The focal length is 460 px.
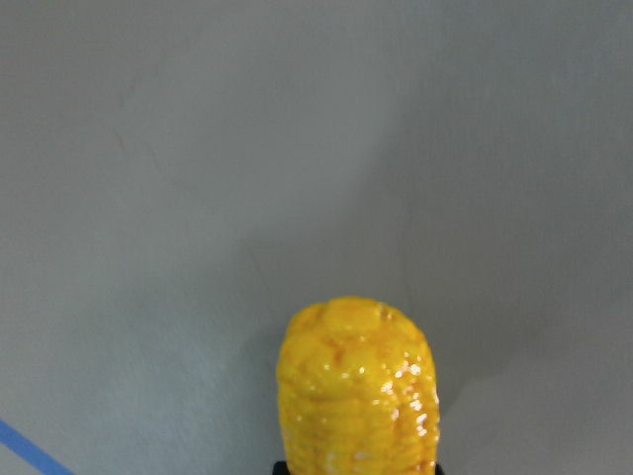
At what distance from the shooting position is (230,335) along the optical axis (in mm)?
183

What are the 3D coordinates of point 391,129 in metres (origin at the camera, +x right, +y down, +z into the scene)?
(0.026, -0.038, 0.161)

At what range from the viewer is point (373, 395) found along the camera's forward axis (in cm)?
12.3

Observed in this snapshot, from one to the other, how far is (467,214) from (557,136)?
0.04m

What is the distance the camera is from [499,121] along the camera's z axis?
156 millimetres

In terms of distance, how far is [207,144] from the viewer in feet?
0.55

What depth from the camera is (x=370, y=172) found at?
0.541ft

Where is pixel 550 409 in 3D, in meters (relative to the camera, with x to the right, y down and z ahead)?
(0.090, 0.067, 0.176)

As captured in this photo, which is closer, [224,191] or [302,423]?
[302,423]

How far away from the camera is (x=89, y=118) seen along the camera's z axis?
0.17m

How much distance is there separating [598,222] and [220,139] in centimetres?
13.8

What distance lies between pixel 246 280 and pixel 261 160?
0.05m

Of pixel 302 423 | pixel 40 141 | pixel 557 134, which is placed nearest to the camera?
pixel 302 423

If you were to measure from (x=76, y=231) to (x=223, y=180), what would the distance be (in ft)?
0.21

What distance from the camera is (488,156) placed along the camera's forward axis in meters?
0.16

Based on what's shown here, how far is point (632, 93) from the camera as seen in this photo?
0.493 feet

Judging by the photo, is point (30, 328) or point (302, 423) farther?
point (30, 328)

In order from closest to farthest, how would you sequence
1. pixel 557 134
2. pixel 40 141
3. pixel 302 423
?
pixel 302 423, pixel 557 134, pixel 40 141

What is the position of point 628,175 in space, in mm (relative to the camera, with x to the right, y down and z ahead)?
(107, -21, 155)

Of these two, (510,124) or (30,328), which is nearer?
(510,124)

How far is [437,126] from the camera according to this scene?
159mm

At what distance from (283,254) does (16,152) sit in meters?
0.11

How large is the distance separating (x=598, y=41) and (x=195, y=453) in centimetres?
22.0
